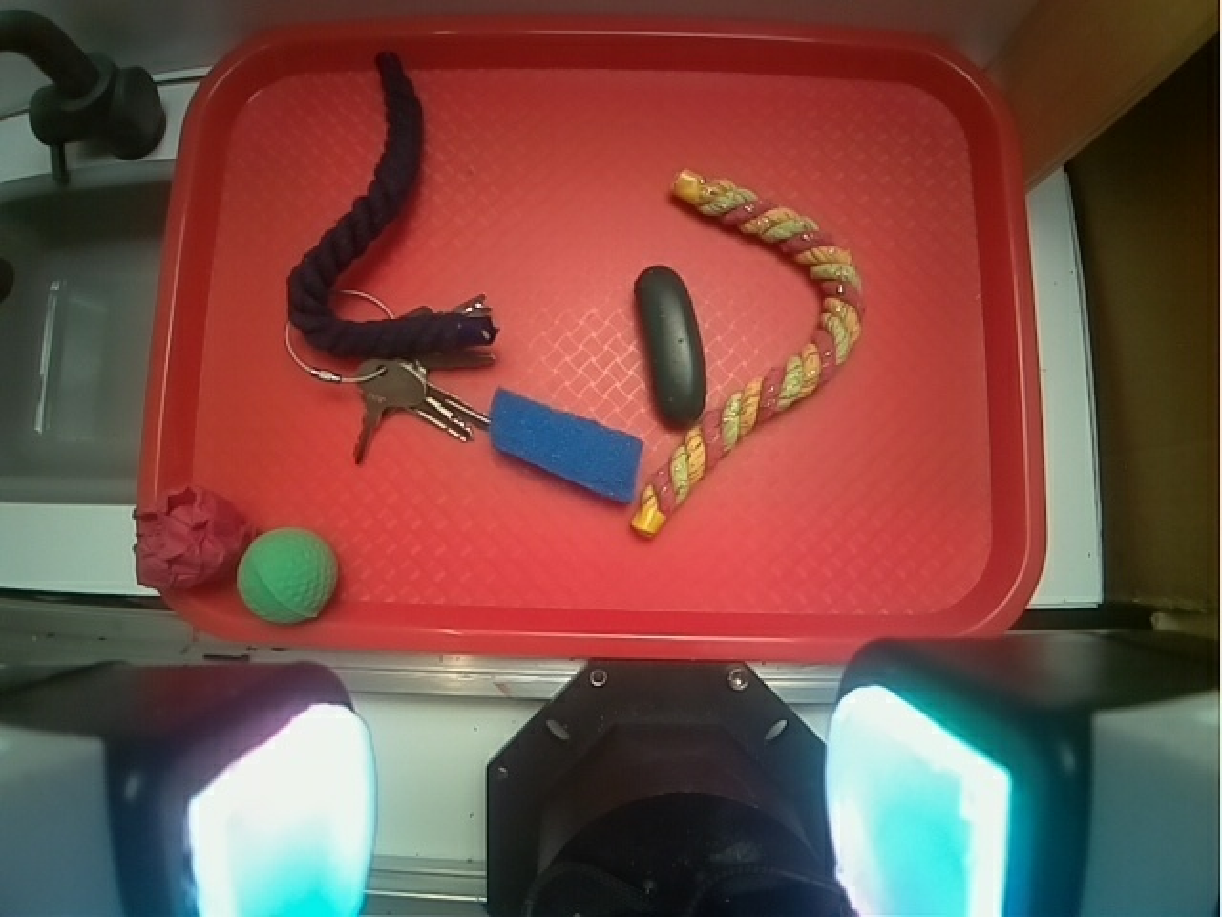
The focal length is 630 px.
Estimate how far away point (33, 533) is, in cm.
31.1
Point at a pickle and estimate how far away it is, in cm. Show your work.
Location: (667, 341)
Edges: (657, 267), (688, 428)
Span in the image = sqrt((688 - 657)**2 + (428 - 267)**2) = 164 px
Actual span ~ 7.4 cm
Distance from the camera = focal length * actual span / span in the image = 630 * 7.4 / 164 = 28.4 cm
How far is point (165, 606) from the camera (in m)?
0.305
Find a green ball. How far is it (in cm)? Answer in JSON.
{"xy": [289, 575], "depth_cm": 26.4}
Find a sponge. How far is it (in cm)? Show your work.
Location: (566, 442)
Edges: (489, 419), (638, 474)
Span in the image = sqrt((638 - 489)**2 + (474 - 419)**2) = 159 px
Actual span ~ 7.1 cm
Distance from the camera = focal length * actual span / span in the image = 630 * 7.1 / 159 = 28.1 cm
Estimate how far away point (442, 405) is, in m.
0.296
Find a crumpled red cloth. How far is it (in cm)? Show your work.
Location: (188, 539)
Edges: (136, 567), (242, 514)
Span in the image = sqrt((242 - 136)**2 + (567 - 514)**2) = 119 px
Actual span ~ 4.9 cm
Distance from the camera = focal length * actual span / span in the image = 630 * 4.9 / 119 = 25.9 cm
